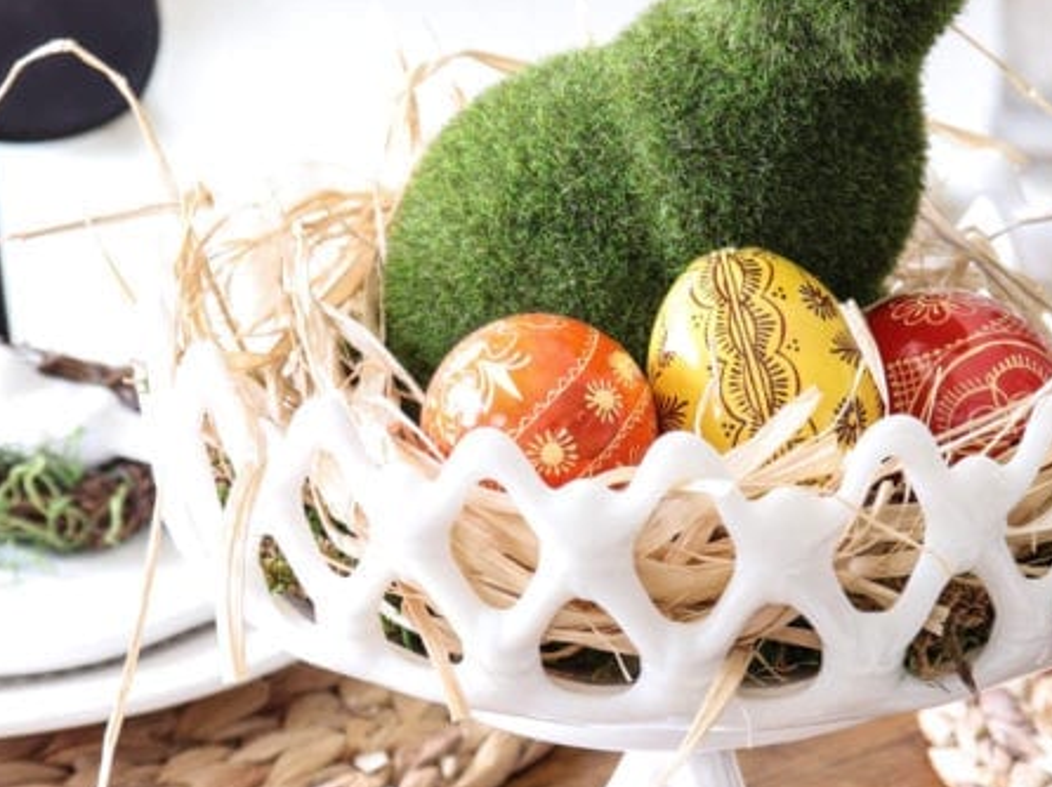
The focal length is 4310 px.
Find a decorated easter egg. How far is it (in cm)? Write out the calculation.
Position in the image: (546, 397)
Edges: (435, 375), (656, 418)
Span in pixels = √((656 - 435)² + (418 - 375)²) = 225 px
Actual span ≈ 5.9 cm
Distance from the camera = focal length × actual span / span in pixels = 4310 × 5.9 / 225 = 113.0 cm
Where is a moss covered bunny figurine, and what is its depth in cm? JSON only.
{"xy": [711, 50], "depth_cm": 114.6}
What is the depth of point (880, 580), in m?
1.095
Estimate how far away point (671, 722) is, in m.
1.090
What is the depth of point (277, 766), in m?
1.311
